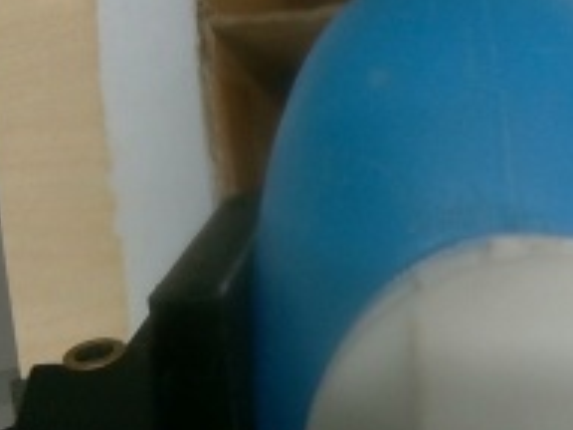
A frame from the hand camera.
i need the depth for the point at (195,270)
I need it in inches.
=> about 3.3 inches
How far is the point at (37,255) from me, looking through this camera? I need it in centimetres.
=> about 40.9 centimetres
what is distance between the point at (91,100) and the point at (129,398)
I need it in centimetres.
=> about 34.6 centimetres
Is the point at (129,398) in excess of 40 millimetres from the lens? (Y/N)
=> Y
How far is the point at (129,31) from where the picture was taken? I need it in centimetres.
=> about 37.3 centimetres
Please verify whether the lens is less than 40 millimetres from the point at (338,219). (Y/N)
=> N
